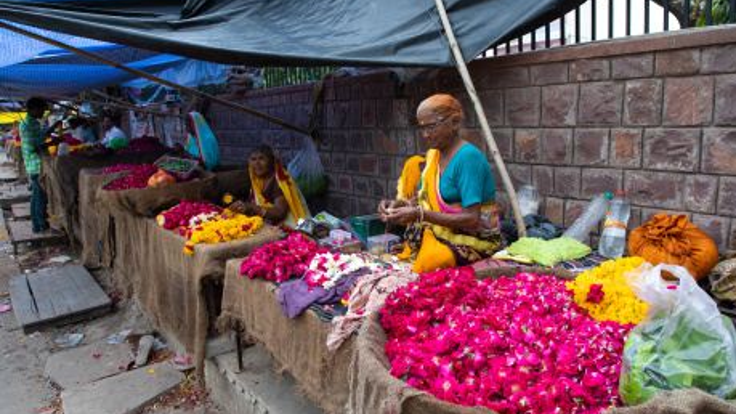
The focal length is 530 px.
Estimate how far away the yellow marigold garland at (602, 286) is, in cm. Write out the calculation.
Opposite edges: (566, 283), (647, 308)
Physical size ≈ 35.4 cm
Size in pixels = √((647 − 566)² + (308 − 283)²) = 85 px
Distance = focal length × physical size ÷ size in pixels = 530 × 35.4 ÷ 85 = 220.7 cm
